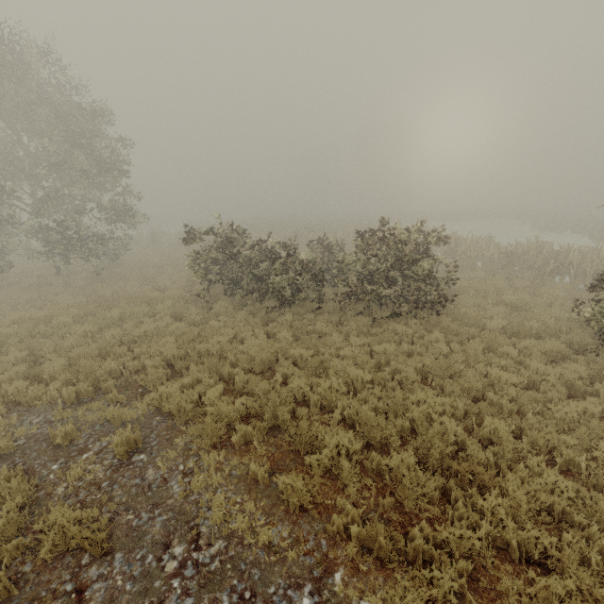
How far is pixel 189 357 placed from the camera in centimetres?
838

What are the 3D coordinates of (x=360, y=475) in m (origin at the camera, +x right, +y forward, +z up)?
(0.97, 5.05, -2.89)

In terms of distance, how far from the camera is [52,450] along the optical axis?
5.89 metres

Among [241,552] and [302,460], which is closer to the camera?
[241,552]

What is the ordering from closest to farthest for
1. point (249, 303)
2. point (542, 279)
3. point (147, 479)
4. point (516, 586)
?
point (516, 586)
point (147, 479)
point (249, 303)
point (542, 279)

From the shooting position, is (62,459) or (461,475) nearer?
(461,475)

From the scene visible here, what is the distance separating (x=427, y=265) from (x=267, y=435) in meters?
7.01

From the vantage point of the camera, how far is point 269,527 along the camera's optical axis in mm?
4242

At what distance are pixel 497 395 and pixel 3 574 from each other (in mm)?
8674

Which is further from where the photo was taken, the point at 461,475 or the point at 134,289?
the point at 134,289

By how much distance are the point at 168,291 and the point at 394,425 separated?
1289 centimetres

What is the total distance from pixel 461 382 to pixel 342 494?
3651mm

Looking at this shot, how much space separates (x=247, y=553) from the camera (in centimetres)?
407

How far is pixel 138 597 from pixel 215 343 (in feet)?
19.4

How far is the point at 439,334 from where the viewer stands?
9.09m

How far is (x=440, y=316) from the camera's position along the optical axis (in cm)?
1018

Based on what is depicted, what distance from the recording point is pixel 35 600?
366 centimetres

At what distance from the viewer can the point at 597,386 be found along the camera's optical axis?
268 inches

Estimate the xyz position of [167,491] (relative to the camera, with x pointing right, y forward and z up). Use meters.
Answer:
(-2.22, 4.98, -3.12)

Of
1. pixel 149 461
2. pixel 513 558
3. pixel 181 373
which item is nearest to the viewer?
pixel 513 558

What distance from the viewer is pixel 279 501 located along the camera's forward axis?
15.6 feet
